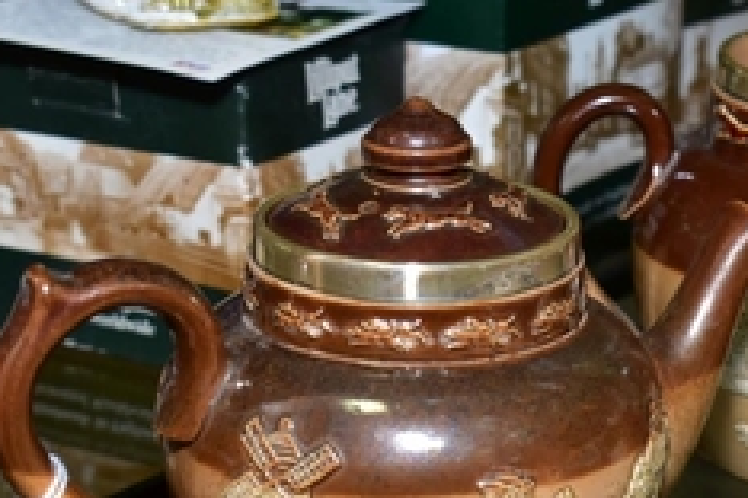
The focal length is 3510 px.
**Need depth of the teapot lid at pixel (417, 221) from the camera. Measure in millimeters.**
approx. 823 mm

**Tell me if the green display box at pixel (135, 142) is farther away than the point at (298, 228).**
yes

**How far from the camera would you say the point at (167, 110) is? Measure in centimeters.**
approx. 99.6 cm

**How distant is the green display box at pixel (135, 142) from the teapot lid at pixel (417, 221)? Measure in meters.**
approx. 0.206 m

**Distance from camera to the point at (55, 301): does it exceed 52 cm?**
yes

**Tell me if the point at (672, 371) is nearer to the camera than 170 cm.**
yes

